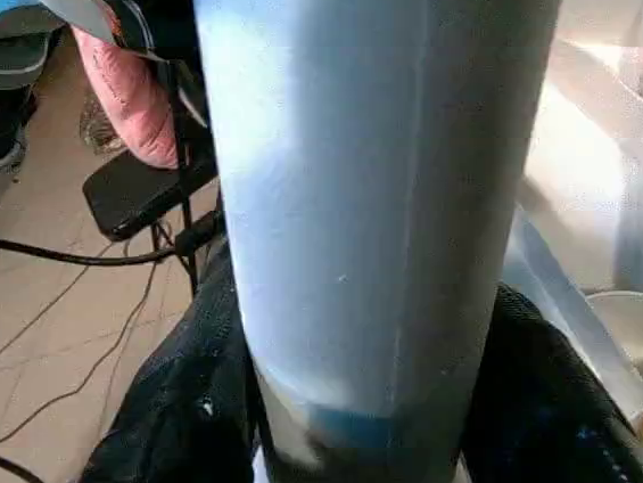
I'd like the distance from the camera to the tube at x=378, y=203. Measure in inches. Close to 1.9 inches.
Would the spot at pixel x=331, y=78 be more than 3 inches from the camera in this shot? No
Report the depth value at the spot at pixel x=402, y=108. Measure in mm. Roughly 44 millimeters.
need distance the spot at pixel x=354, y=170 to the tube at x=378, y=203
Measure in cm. Roughly 0.5 centimeters in a straight line.
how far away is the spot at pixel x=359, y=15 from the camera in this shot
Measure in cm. 4.0 centimeters or so.
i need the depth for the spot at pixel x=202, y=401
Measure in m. It's roughly 0.063 meters from the lens.
